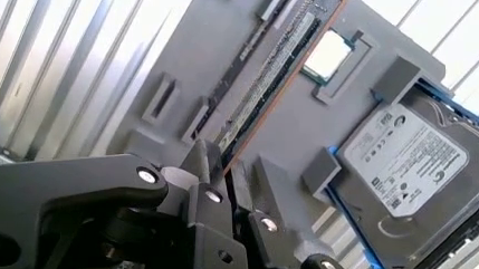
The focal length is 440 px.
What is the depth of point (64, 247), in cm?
9.5
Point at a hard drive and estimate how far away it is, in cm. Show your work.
Location: (417, 180)
Edge pixels: (361, 237), (476, 123)
Span in the image = √((476 - 361)² + (237 - 123)²) = 162 px
Physical span ≈ 10.3 cm
Depth = focal length × physical span / span in the image = 440 × 10.3 / 162 = 28.0 cm
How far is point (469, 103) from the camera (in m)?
0.378
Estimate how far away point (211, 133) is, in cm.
37.7
